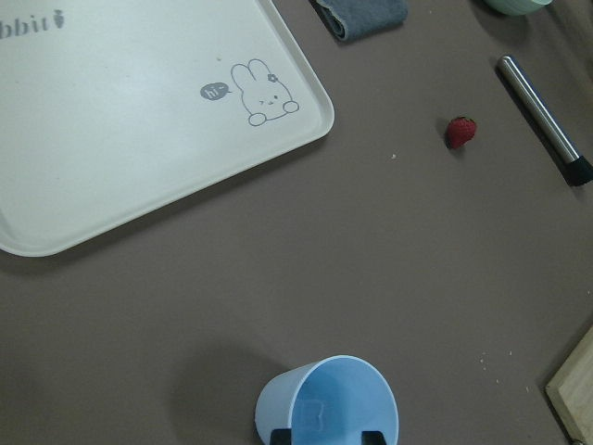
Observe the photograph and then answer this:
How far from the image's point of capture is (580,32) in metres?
0.760

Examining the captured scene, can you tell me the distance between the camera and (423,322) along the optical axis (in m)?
0.410

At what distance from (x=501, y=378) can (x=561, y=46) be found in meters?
0.578

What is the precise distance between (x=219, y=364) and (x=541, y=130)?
0.546m

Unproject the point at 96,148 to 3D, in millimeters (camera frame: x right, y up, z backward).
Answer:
(-150, 57, -322)

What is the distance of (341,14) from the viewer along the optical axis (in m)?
0.470

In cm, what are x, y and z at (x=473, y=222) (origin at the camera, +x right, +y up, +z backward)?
(19.8, 0.2, -48.3)

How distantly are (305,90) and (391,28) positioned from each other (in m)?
0.177

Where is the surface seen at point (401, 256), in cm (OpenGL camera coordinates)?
(10.2, -3.1, -42.2)

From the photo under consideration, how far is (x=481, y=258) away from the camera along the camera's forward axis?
1.547 ft

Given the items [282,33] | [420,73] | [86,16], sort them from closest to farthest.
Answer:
[86,16], [282,33], [420,73]

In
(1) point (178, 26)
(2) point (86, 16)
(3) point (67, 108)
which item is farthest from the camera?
(1) point (178, 26)

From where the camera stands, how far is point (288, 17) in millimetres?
453

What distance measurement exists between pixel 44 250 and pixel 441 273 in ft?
1.149

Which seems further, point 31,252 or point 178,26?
point 178,26

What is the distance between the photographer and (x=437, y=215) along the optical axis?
0.462 metres

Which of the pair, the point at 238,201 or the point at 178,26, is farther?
the point at 178,26

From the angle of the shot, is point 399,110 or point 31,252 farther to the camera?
point 399,110

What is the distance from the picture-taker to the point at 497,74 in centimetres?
59.7

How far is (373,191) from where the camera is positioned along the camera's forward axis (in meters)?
0.432

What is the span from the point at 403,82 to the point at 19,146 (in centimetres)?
39.4

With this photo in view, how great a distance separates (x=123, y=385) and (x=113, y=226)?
0.107m

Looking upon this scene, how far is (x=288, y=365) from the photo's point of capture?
0.338m
